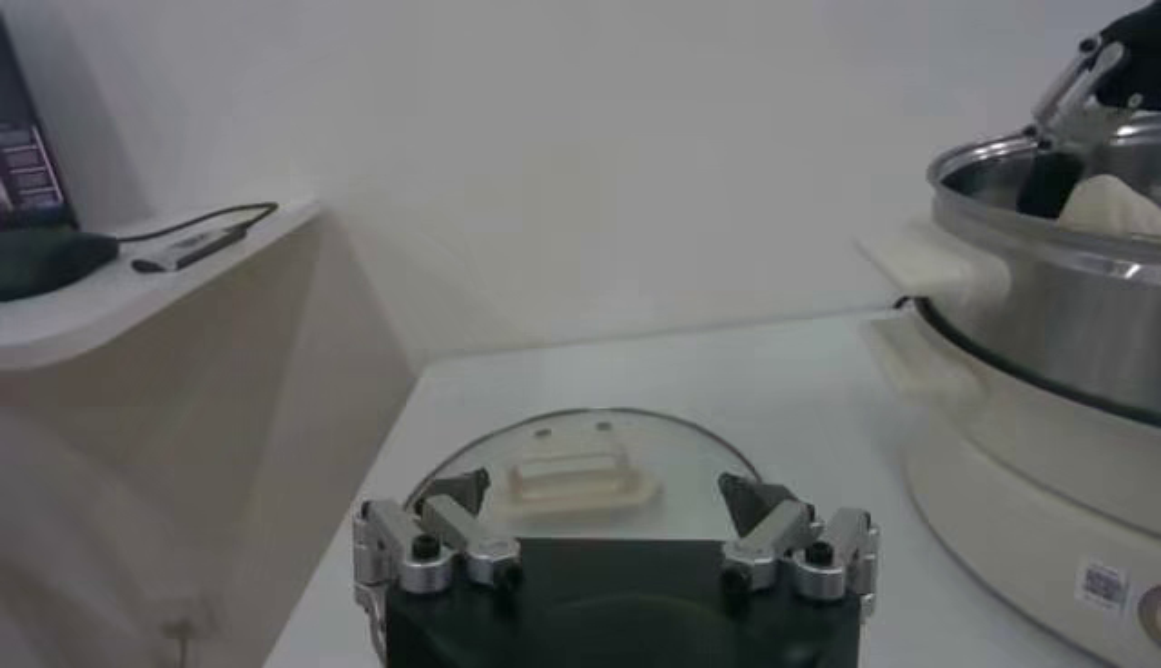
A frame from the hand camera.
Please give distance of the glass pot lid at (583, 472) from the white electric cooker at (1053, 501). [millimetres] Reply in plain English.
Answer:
They're about 257 millimeters apart.
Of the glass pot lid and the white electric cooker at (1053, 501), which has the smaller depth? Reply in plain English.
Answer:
The white electric cooker, I think.
